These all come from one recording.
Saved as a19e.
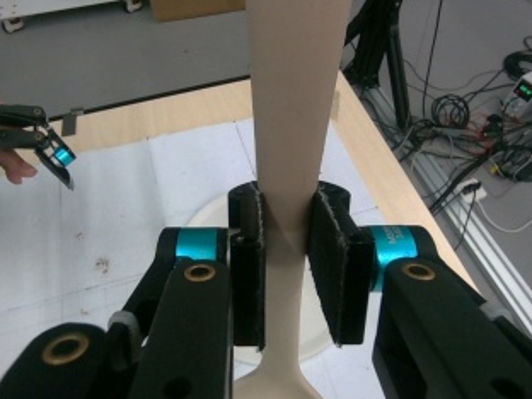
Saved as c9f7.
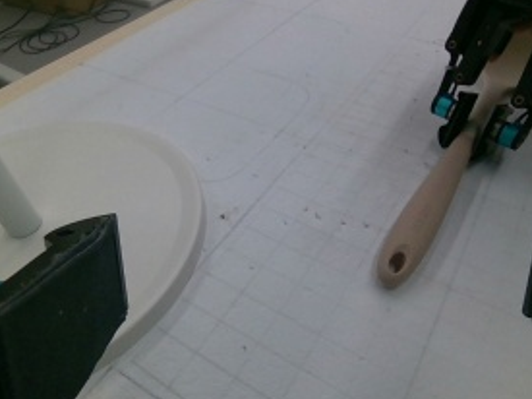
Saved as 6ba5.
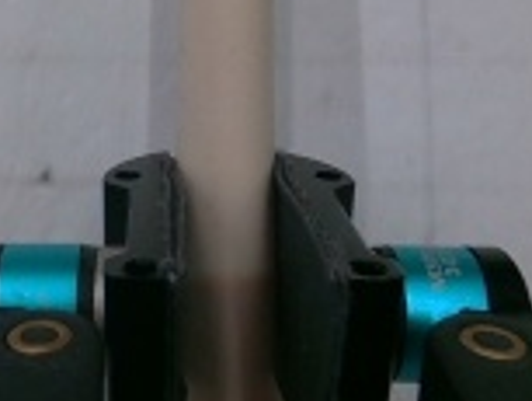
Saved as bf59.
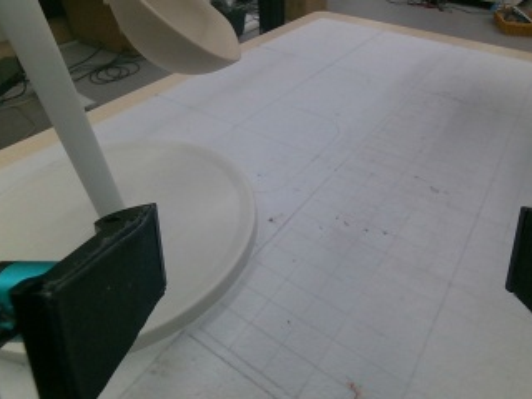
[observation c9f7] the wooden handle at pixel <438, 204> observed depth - 25.1 cm
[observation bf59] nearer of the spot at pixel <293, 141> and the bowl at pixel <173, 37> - The bowl at pixel <173, 37>
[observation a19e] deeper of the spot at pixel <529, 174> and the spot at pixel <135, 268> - The spot at pixel <529, 174>
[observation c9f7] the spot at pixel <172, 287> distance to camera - 22.8 cm
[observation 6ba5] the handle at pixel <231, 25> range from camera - 9.8 cm
